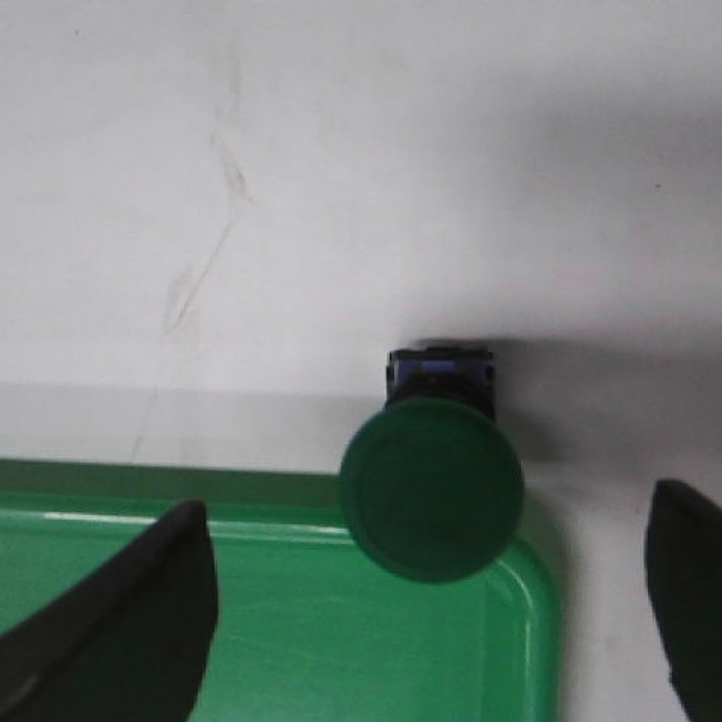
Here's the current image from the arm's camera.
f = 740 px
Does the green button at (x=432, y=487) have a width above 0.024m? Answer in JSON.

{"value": true}

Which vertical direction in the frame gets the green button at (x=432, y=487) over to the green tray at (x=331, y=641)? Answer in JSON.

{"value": "down"}

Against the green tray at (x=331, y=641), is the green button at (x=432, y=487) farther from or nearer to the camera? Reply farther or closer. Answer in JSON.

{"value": "closer"}

